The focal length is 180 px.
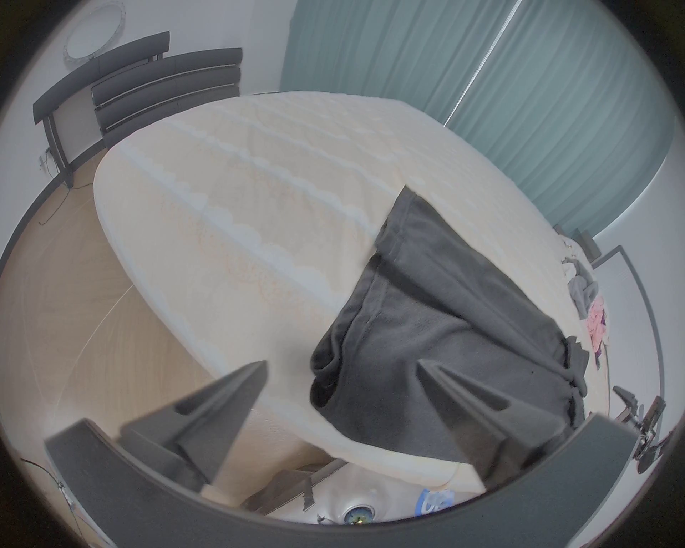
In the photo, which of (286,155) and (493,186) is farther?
(493,186)

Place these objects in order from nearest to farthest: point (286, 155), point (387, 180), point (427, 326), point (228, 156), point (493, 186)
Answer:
point (427, 326), point (228, 156), point (286, 155), point (387, 180), point (493, 186)

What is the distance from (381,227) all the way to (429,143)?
1.465 feet

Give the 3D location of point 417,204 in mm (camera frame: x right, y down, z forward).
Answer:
(89, -82, 202)

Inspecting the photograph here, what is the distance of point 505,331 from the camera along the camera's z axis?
14.9 cm

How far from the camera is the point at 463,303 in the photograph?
0.490 ft

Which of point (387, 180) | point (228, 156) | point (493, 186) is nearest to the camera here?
point (228, 156)

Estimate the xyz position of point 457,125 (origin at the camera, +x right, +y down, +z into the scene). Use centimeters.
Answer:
(86.3, -110.6, 100.2)

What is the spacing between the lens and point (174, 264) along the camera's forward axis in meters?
0.097

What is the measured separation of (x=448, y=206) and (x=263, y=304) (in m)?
0.272

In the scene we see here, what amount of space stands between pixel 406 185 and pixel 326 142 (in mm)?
128

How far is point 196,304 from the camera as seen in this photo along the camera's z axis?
9.3cm

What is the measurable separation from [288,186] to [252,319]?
12.3 cm

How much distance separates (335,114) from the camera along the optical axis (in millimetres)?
318

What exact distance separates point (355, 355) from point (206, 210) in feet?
0.502

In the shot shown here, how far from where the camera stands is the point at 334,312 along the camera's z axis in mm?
116

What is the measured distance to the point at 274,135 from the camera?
0.205 m

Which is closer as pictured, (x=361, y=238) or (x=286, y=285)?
(x=286, y=285)

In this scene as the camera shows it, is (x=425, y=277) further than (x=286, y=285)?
Yes

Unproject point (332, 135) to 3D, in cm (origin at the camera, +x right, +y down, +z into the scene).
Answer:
(-1.5, -22.1, 25.1)

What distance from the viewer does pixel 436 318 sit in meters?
0.140

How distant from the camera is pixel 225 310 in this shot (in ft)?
0.317

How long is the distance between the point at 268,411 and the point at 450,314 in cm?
15.6
